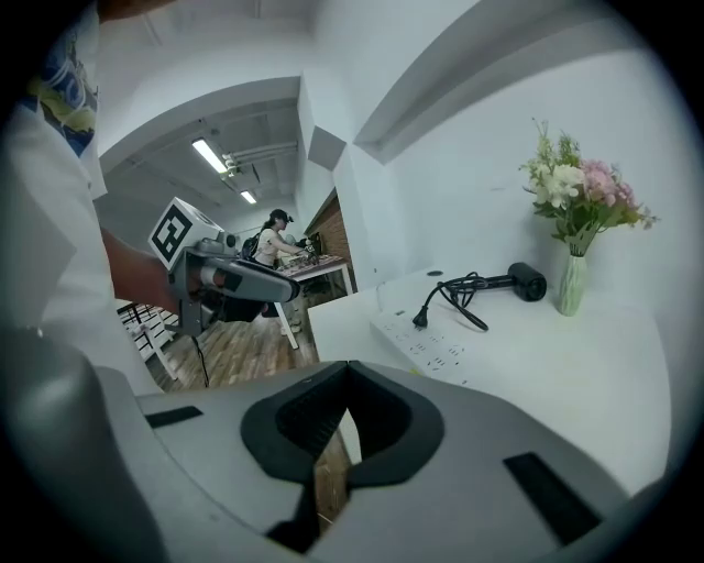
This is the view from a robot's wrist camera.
Q1. What's the length of the vector from the spot at (306, 183) to the spot at (233, 217) (inches)?
A1. ~150.2in

Q2. How do the spot at (311, 305) and the spot at (385, 345) compare, which is closer to the camera?
A2. the spot at (385, 345)

Q3. How much more distant than the spot at (398, 165) is the spot at (233, 217) (inches)?
A3. ~158.8in

Q4. With the spot at (405, 305) as zero, what's the depth of the spot at (306, 183) (inches)?
A4. ~90.6in

Q5. What distance separates the spot at (484, 211) from the camera (inches)?
A5. ~17.5in

